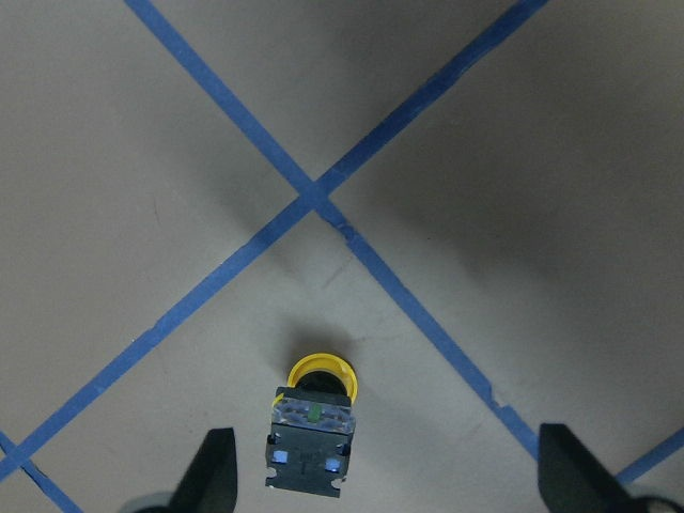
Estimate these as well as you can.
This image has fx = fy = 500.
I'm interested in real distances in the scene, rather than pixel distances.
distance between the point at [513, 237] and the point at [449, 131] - 6.5 cm
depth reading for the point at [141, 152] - 26.4 cm
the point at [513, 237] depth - 26.3 cm
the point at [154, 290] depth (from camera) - 27.6 cm
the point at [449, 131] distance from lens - 25.5 cm
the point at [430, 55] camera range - 24.9 cm
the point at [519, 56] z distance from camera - 24.8 cm
